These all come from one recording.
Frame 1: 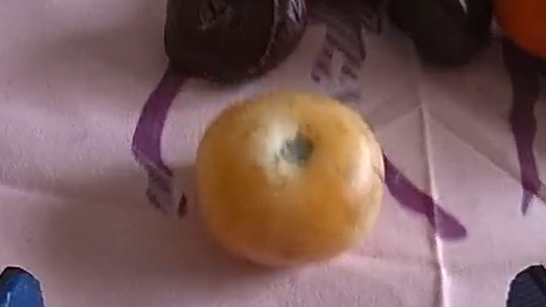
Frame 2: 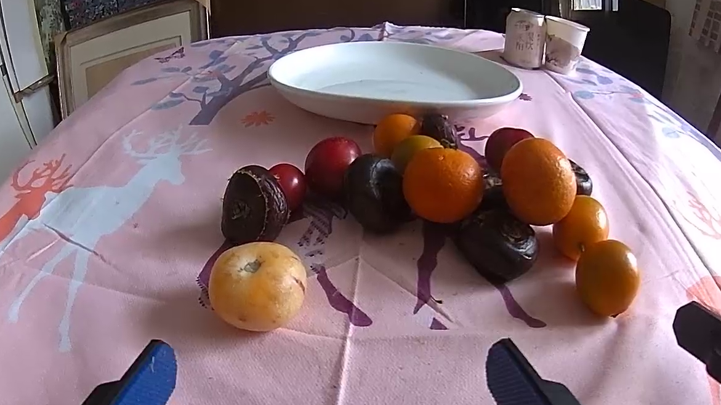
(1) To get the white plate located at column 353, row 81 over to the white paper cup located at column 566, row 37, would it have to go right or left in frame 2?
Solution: right
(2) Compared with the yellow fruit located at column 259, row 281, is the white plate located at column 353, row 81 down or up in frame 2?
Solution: up
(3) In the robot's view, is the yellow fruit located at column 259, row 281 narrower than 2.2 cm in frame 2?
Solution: no
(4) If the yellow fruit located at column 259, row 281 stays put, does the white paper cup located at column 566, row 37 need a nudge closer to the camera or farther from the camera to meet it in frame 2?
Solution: closer
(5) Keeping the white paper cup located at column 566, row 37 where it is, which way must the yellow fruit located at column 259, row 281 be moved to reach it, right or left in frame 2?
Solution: right
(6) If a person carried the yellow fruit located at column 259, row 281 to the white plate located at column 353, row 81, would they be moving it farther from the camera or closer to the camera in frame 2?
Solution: farther
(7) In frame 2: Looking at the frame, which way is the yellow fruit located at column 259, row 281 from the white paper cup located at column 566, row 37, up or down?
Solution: down
